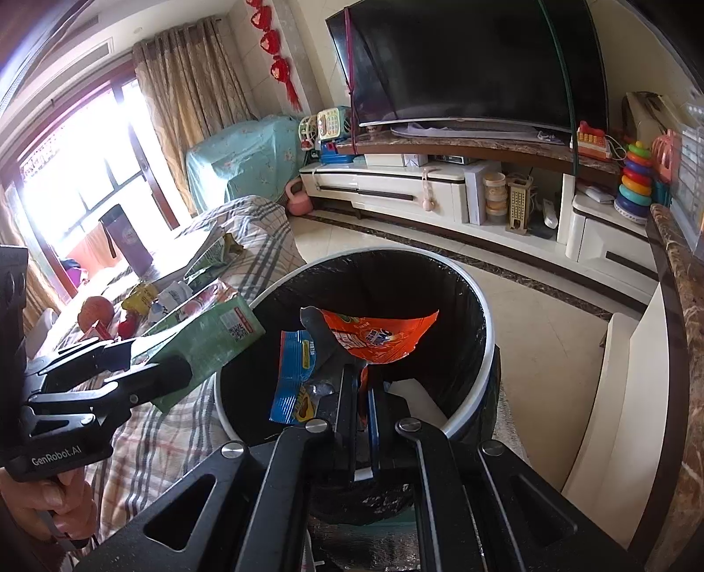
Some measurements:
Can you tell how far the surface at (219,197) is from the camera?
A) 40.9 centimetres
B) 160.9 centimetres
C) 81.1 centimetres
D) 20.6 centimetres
B
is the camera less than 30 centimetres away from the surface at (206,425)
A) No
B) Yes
B
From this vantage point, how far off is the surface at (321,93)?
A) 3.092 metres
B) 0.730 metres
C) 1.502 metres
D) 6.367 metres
C
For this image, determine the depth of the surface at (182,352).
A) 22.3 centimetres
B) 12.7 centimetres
B
